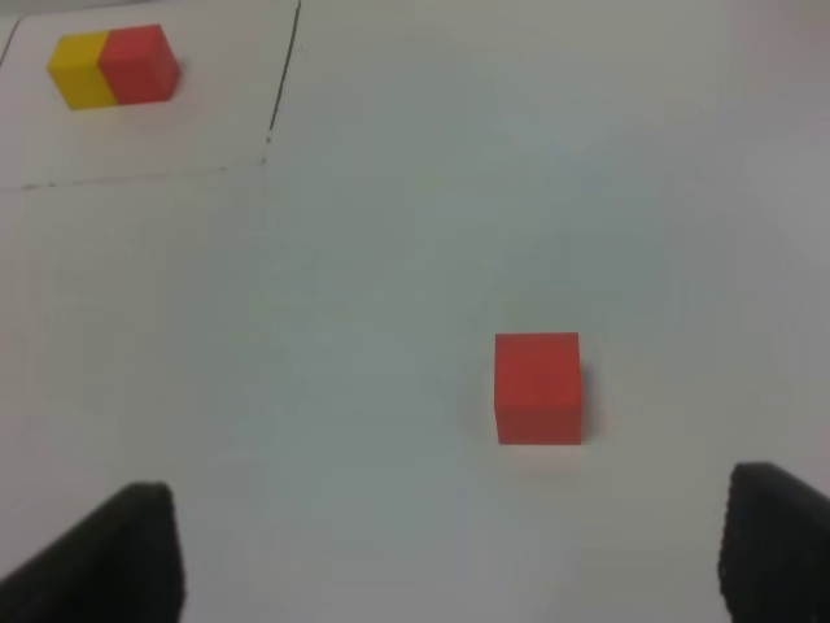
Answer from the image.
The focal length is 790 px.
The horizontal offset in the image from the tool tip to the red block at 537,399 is 2 in to the right.
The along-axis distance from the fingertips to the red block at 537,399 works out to 9 in.
